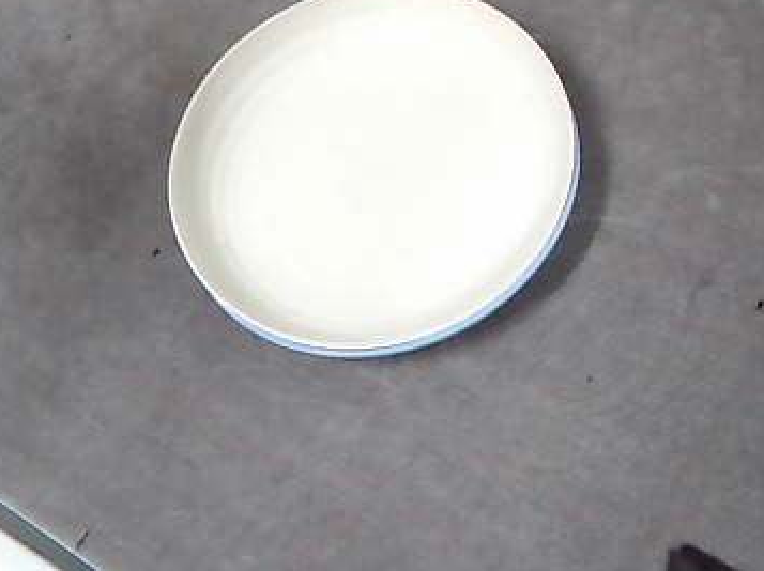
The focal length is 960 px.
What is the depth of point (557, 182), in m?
0.453
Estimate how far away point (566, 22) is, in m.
0.513
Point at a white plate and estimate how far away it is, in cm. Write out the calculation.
Location: (375, 152)
Endpoints: (188, 262), (557, 77)
Apparent size = sqrt((557 - 188)**2 + (262 - 77)**2) = 413 px
Real size ~ 20.1 cm
Depth = focal length * real size / apparent size = 960 * 20.1 / 413 = 46.7 cm
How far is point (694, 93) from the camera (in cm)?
47.3
